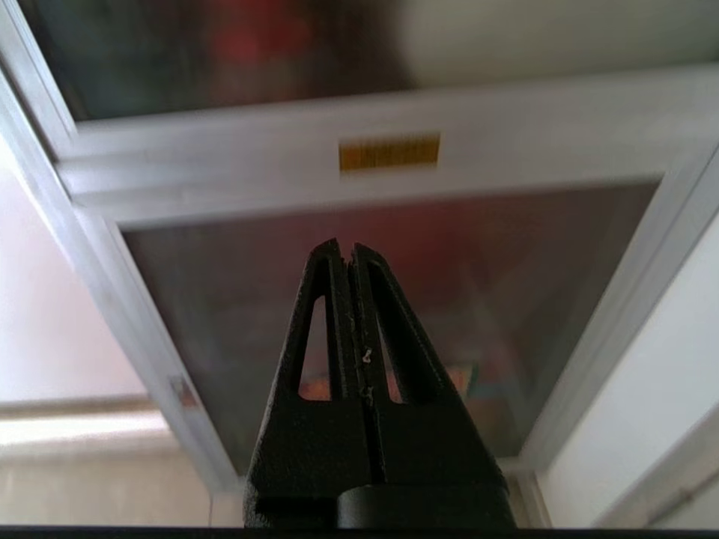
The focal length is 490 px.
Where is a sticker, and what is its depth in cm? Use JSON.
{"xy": [410, 150], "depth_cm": 44.5}
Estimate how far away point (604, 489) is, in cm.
76.9
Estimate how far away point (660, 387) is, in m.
0.607
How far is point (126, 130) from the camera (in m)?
0.433
